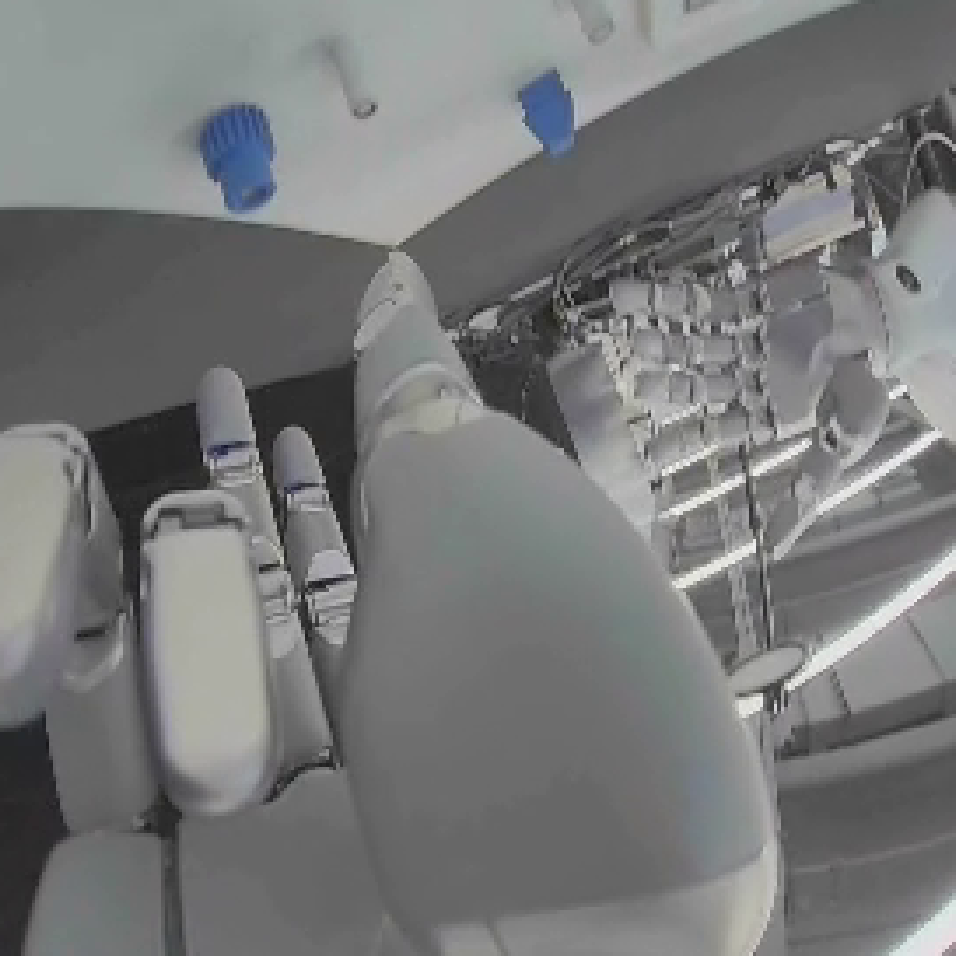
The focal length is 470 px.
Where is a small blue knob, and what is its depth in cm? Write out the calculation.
Position in the image: (236, 145)
Endpoints: (238, 106), (238, 211)
Span in the image = 211 - 106 = 105 px
Physical span ≈ 2.4 cm
Depth = focal length * physical span / span in the image = 470 * 2.4 / 105 = 10.7 cm
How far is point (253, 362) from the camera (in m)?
0.391
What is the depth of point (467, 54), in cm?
13.2
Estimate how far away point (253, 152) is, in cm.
11.5
